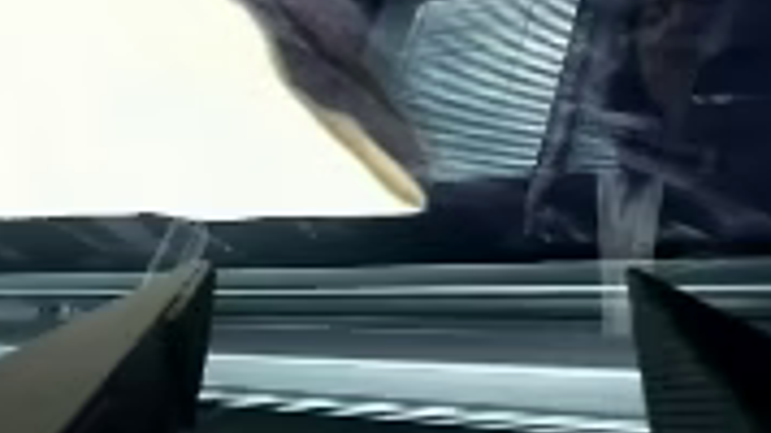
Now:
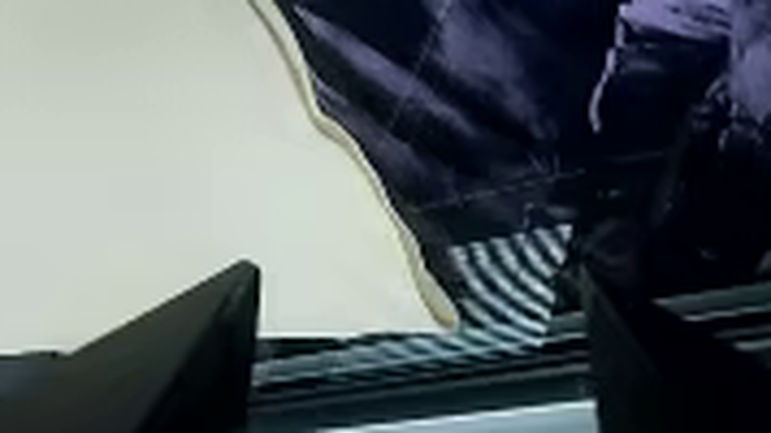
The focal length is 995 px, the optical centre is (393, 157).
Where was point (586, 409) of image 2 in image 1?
[633, 368]
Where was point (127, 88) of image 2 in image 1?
out of view
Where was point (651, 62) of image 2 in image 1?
out of view
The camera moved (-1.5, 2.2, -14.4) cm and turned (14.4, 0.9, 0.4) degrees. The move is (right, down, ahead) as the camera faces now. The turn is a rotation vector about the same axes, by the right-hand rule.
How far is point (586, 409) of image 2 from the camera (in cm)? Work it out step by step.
Match in image 1: (633, 368)
Lens distortion: small
With the camera's turn undone = (633, 368) rotated by (-14.4, -0.9, -0.4) degrees = (640, 647)
Shift in y = 647 - 409 = 238 px
Pixels from centre = 647 - 157 = 490 px
Depth = (focal length * move down - pixels from centre * move ahead) / shift = (995 * 2.2 - 490 * (-14.4)) / 238 = (2189 - (-7056)) / 238 = 9245 / 238 = 38.8 cm
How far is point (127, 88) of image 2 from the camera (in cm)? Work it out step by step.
Match in image 1: out of view, so can't triangulate
Depth ~ 34.7 cm
